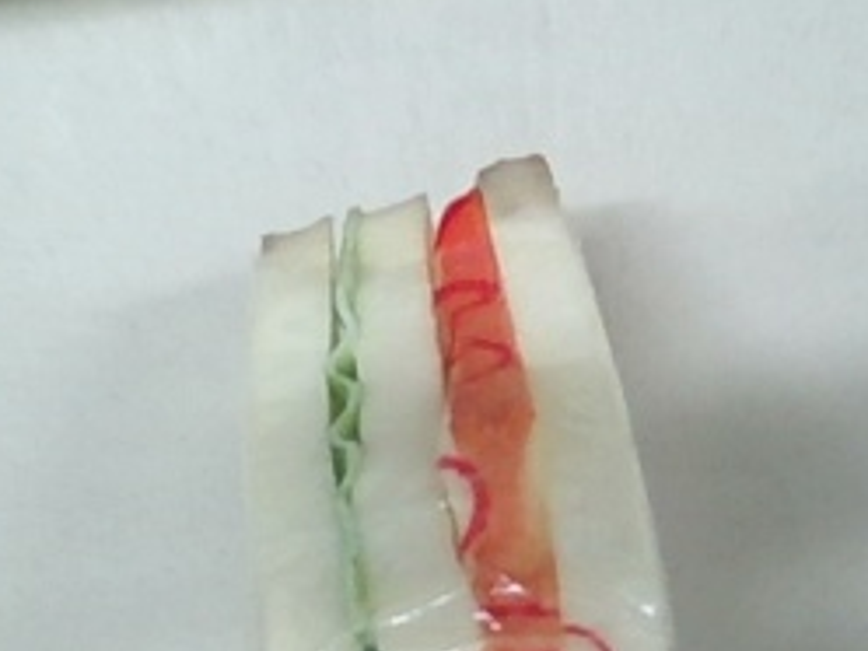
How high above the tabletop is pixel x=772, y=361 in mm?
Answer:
0 millimetres
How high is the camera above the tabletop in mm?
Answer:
256 millimetres
